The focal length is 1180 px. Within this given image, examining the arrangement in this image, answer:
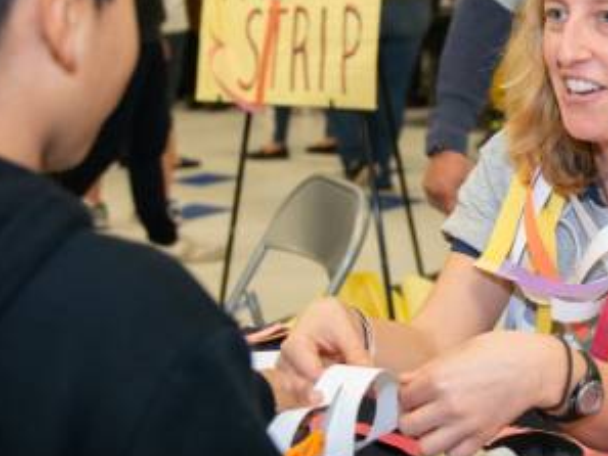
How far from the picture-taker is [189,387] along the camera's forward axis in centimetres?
59

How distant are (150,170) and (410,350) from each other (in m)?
1.88

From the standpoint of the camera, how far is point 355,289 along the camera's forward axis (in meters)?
2.38

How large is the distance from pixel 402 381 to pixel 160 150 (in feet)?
7.57

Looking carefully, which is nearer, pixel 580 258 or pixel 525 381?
pixel 525 381

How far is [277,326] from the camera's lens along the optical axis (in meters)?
1.72

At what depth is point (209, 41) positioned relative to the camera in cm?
307

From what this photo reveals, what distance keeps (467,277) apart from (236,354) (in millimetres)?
1043

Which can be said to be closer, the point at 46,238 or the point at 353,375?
the point at 46,238

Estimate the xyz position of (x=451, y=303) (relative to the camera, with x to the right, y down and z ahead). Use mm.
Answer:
(204, 104, 1619)

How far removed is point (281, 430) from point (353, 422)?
8 centimetres

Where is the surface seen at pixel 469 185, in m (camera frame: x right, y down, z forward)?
(0.24, -0.06, 1.70)

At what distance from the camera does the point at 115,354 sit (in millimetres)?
584

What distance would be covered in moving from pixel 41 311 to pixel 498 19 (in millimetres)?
2059

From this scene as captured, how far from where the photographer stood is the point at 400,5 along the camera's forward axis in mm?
5112

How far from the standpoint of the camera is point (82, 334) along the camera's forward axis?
0.59 metres

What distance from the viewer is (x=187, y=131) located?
876 centimetres

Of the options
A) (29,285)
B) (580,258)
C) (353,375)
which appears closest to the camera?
(29,285)

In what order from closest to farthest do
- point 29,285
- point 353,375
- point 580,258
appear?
point 29,285 < point 353,375 < point 580,258

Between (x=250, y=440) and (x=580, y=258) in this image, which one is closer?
(x=250, y=440)

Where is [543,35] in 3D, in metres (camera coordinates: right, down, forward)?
(0.33, -0.26, 1.59)

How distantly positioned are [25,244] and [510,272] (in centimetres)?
96

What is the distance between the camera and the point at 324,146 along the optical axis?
7316 mm
